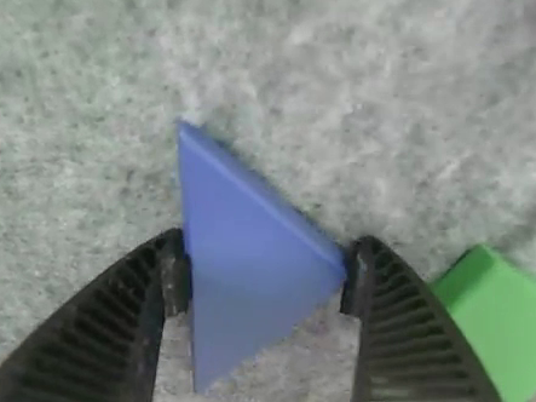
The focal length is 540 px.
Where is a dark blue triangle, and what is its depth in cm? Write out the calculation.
Pixel: (241, 258)
Opposite edges: (189, 257), (336, 245)
Apparent size = sqrt((336 - 189)**2 + (257 - 245)**2) = 147 px
True size ~ 3.0 cm
Depth = focal length * true size / apparent size = 540 * 3.0 / 147 = 11.0 cm
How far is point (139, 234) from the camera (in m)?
0.116
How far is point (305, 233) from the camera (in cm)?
10.9
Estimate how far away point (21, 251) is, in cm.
11.7
